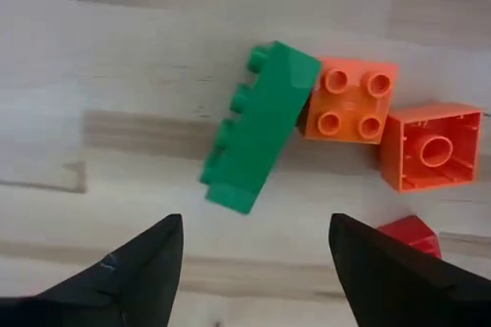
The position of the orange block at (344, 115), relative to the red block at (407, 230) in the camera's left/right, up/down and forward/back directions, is 4.2 cm to the left, 5.1 cm up and 3.1 cm back.
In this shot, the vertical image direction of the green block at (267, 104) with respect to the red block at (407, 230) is up.
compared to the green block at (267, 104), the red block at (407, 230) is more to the right in this shot.
